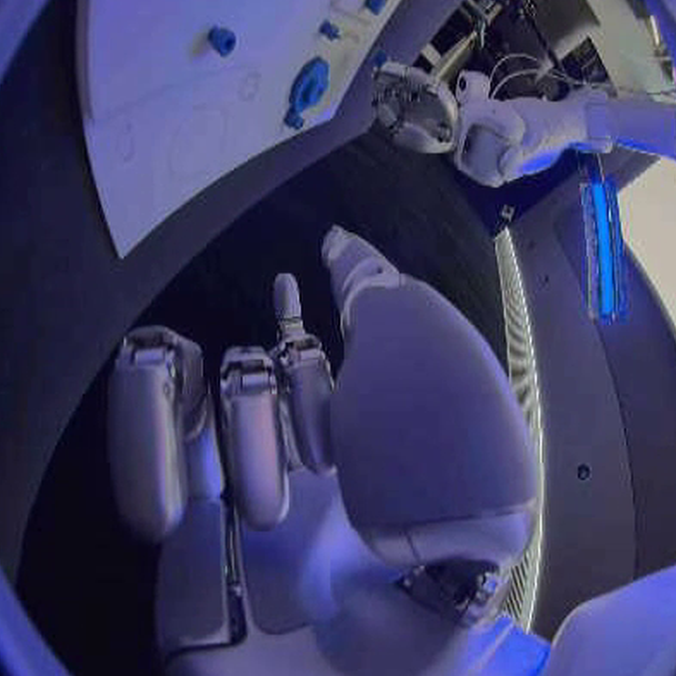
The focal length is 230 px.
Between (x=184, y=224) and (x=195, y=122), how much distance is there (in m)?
0.114

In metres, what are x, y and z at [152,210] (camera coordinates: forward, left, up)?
(0.152, 0.161, 0.085)

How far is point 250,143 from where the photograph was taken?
21.7 cm

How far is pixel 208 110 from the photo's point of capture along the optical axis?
0.134 meters

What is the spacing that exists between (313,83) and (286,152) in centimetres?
13.6

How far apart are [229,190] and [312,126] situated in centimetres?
18.3

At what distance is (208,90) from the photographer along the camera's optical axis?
0.118 meters

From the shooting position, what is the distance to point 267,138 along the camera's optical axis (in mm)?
238

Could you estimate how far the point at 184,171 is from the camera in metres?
0.159

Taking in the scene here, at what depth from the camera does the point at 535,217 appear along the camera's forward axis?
1.963 metres

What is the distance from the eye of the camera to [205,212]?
24.5 cm

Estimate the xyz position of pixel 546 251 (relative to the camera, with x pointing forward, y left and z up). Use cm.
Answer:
(166.2, -204.4, 66.0)

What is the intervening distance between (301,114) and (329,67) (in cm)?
6.6

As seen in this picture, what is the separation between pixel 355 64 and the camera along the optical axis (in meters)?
0.258

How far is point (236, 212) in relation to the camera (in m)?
0.314

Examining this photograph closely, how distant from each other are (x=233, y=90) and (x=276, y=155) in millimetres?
181

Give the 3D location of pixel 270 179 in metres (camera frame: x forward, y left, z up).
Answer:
(0.349, 0.115, 0.212)
